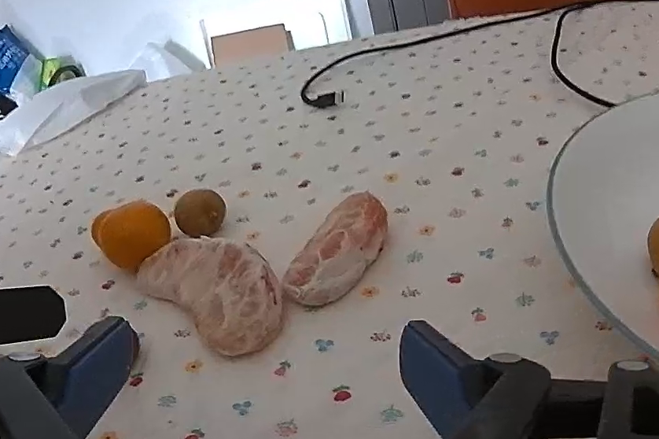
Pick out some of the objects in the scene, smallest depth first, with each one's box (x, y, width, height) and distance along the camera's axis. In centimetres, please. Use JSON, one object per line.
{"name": "orange fruit", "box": [91, 201, 80, 71], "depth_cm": 29.9}
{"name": "brown round fruit", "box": [174, 189, 52, 48], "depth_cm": 31.7}
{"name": "white plastic bag", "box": [131, 42, 61, 41], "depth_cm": 172.9}

